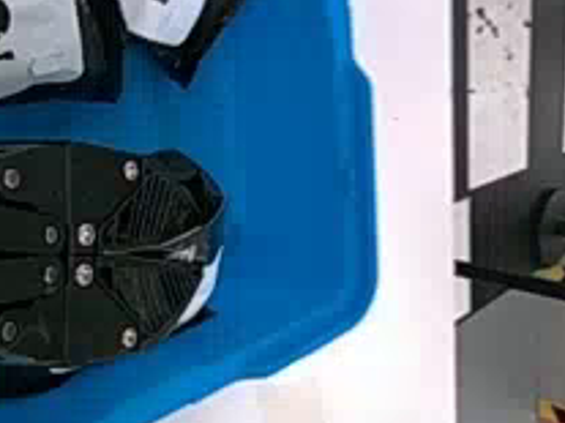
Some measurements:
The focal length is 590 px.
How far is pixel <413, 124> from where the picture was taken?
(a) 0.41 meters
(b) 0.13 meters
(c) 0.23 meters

(a) 0.41 meters

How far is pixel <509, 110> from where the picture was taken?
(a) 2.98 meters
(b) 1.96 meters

(b) 1.96 meters

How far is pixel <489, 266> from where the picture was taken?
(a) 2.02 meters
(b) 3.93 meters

(a) 2.02 meters

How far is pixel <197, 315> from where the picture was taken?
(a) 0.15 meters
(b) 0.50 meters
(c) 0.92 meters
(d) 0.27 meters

(d) 0.27 meters

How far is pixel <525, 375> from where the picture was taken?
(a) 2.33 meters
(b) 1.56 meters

(a) 2.33 meters

